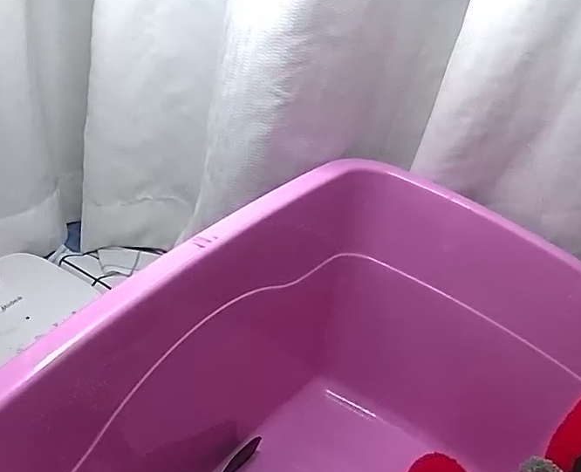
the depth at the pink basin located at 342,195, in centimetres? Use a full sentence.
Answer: From where the picture was taken, the pink basin located at 342,195 is about 34.1 cm away.
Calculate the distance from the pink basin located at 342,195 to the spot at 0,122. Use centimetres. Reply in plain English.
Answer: Straight-line distance, the pink basin located at 342,195 to the spot at 0,122: 28.1 cm.
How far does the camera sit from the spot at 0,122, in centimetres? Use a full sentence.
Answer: Measured from the camera, the spot at 0,122 is 39.3 cm away.
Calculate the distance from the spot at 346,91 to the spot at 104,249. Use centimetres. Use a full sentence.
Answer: In the real scene, the spot at 346,91 and the spot at 104,249 are separated by 30.9 cm, point to point.
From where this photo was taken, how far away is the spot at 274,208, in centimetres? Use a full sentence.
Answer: In camera coordinates, the spot at 274,208 has a depth of 27.7 cm.
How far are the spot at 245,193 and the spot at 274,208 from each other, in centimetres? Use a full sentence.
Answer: The straight-line distance between the spot at 245,193 and the spot at 274,208 is 5.8 cm.
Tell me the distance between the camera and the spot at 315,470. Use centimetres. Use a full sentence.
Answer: In this image, the depth of the spot at 315,470 is roughly 35.1 cm.
